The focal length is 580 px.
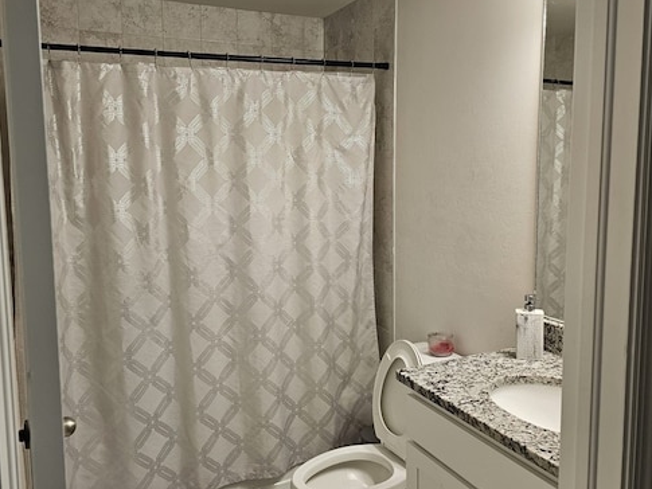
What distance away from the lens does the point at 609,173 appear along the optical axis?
2.48 feet

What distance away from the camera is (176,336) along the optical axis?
2.43m

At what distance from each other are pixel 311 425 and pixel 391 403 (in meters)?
0.56

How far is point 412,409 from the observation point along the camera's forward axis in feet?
5.66

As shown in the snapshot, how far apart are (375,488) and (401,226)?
1.14m

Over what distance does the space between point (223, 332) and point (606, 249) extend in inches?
76.4

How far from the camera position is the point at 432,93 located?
2394 millimetres

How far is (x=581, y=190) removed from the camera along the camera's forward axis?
0.80 m

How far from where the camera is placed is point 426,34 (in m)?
2.39

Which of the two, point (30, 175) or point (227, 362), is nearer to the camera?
point (30, 175)

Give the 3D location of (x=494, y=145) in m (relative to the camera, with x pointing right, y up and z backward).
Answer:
(0.61, 0.36, -2.11)

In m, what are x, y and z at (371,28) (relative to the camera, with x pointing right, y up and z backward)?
(0.22, 1.04, -2.77)

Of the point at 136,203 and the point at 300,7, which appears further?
the point at 300,7

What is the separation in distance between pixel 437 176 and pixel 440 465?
1196 mm

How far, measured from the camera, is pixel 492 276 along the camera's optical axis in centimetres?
217

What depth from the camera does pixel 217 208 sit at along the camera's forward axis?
2.42m

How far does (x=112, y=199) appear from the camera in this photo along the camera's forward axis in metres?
2.25

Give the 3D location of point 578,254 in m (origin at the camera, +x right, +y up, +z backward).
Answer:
(0.35, -0.01, -0.82)

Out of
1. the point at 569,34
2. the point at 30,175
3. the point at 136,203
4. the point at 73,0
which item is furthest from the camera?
the point at 73,0

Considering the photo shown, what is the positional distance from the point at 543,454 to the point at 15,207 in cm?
111

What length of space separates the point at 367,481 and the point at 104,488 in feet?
3.48

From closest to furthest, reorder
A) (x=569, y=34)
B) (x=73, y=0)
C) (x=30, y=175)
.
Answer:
(x=30, y=175) → (x=569, y=34) → (x=73, y=0)
